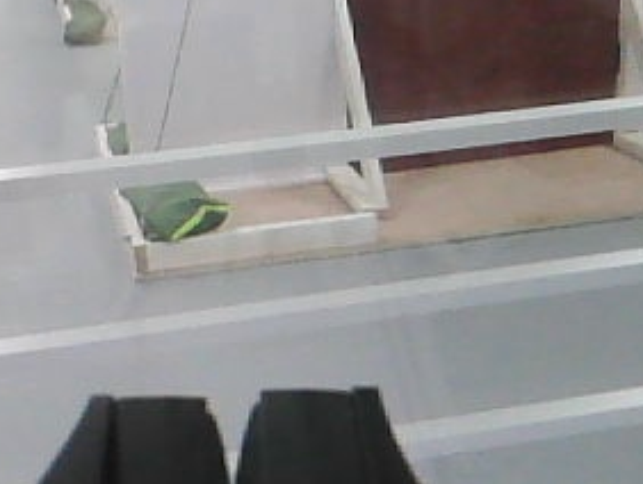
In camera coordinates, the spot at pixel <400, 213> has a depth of 0.442 m.
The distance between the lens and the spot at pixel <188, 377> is 0.443 m.
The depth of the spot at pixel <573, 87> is 0.447 m.
